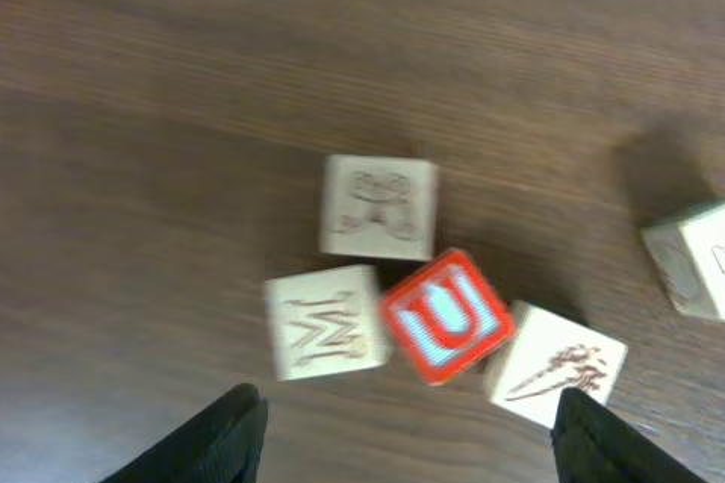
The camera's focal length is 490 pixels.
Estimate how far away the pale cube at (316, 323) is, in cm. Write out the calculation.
Actual span ≈ 3.2 cm
Edges: (271, 331), (377, 314)
Apparent span = sqrt((377 - 271)^2 + (331 - 314)^2) = 107 px
Depth = focal length * actual span / apparent span = 490 * 3.2 / 107 = 14.7 cm
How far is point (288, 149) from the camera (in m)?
0.182
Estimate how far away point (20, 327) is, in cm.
18.5
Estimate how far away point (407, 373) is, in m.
0.173
